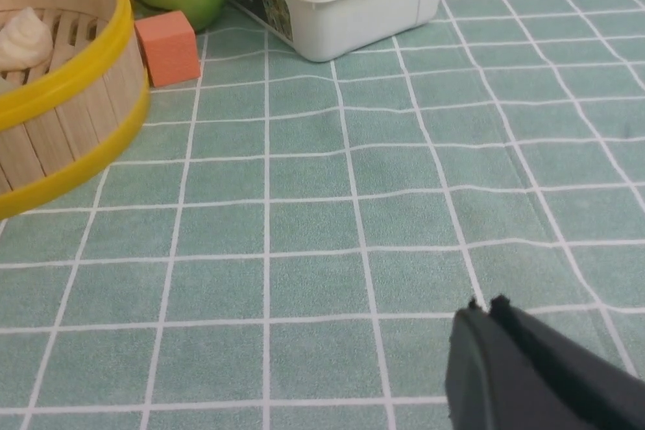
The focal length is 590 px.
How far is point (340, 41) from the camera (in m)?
0.415
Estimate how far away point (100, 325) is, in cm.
27.0
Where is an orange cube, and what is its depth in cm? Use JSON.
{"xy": [166, 48], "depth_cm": 39.9}
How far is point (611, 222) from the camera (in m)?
0.292
